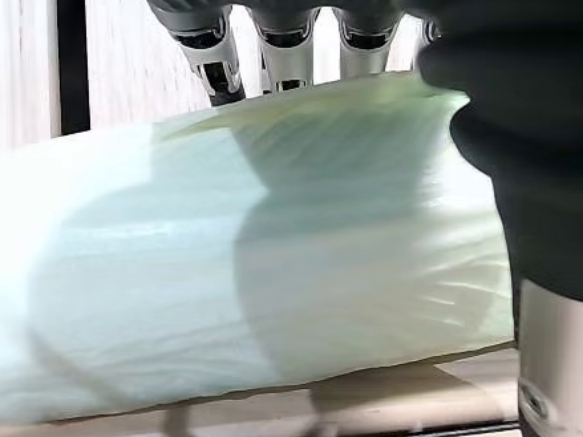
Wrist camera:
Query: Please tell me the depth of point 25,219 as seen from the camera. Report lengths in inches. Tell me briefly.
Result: Point 25,219 has a depth from the camera of 3.8 inches.
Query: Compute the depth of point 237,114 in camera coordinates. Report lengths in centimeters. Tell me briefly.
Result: Seen from the camera, point 237,114 lies at a depth of 9.7 centimeters.
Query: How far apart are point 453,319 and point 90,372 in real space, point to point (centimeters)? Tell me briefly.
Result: The straight-line distance between point 453,319 and point 90,372 is 8.5 centimeters.
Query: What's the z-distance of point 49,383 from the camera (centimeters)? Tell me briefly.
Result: Point 49,383 lies at roughly 10.1 centimeters from the camera.
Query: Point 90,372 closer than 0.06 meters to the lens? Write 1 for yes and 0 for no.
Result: 0
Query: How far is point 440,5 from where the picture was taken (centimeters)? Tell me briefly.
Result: Relative to the camera, point 440,5 sits at a depth of 5.1 centimeters.
